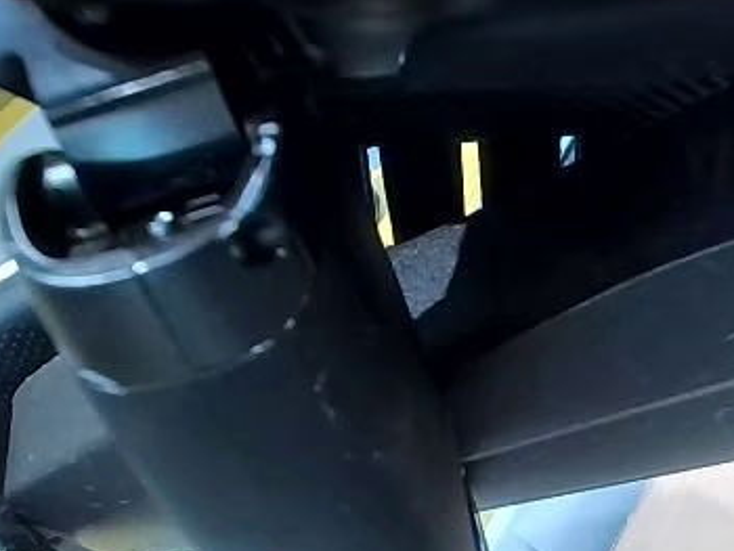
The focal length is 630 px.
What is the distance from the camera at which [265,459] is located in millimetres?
62

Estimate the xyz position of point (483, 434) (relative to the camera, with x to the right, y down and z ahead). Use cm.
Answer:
(1.3, 1.8, 6.9)

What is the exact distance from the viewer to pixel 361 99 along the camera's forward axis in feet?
0.21

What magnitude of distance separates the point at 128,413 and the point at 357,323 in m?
0.02

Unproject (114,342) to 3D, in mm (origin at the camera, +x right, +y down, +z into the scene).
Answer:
(-21, 6, 57)

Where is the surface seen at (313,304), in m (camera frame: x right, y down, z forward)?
(-0.005, 0.003, 0.058)

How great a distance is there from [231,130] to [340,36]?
0.041 ft

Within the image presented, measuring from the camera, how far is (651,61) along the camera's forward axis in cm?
5.7

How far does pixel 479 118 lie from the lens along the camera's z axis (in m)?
0.07

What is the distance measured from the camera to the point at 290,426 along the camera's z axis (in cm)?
6.0

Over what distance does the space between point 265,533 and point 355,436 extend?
0.051 feet

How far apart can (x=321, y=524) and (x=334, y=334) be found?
2.2 centimetres

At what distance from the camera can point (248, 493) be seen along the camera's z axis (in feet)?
0.21

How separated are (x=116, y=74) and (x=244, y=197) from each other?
15 mm

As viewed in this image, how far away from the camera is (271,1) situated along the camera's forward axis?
5.5cm

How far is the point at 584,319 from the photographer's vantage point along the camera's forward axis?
0.06 m

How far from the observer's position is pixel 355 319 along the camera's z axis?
62 millimetres

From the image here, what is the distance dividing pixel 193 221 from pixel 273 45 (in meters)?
0.02
